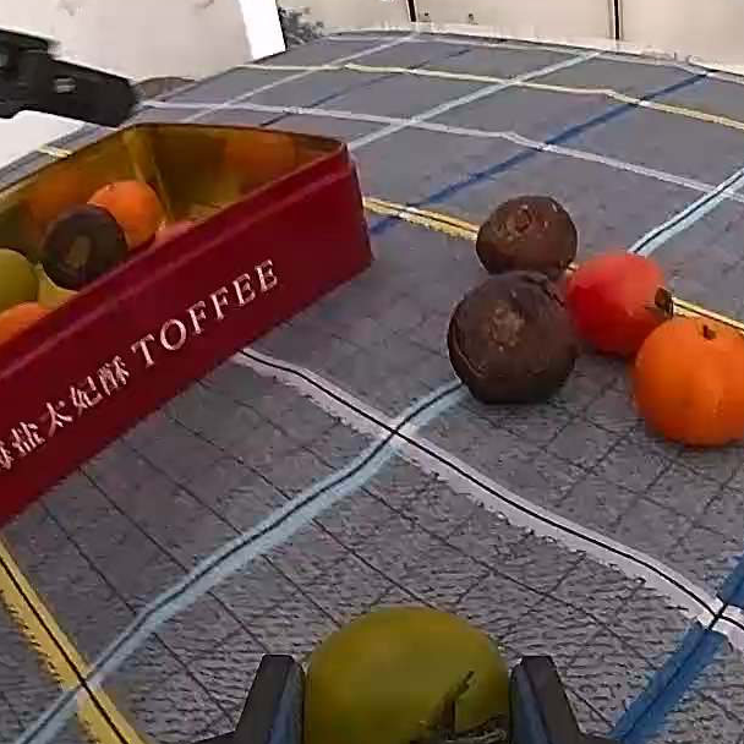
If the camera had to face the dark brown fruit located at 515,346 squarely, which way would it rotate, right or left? right
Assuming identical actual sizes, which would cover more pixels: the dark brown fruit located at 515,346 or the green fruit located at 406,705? the green fruit
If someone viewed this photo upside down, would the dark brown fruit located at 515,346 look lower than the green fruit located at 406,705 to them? yes
